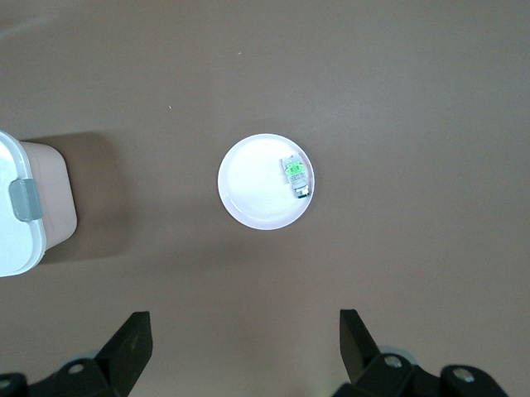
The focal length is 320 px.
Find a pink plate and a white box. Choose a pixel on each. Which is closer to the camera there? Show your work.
Pink plate: at (252, 198), depth ≈ 62.9 cm
White box: at (21, 240), depth ≈ 49.9 cm
Depths: 49.9 < 62.9
Closer: white box
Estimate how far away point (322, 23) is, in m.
0.58
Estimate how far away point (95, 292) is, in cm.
67.7
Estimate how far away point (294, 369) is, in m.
0.68
